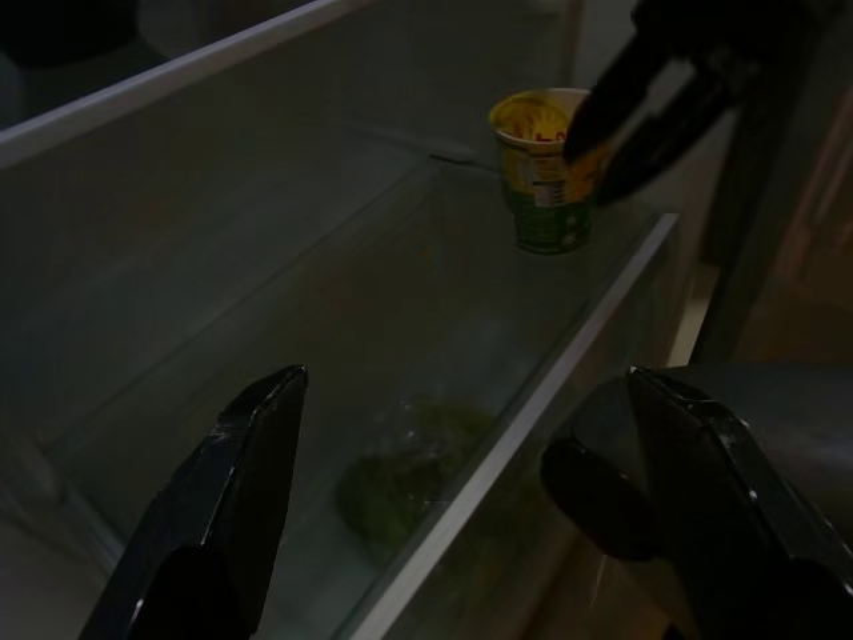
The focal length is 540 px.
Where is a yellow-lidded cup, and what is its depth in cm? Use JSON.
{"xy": [540, 175], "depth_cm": 36.8}
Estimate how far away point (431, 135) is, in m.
0.512
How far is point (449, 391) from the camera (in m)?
0.514
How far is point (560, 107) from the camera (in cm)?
40.6
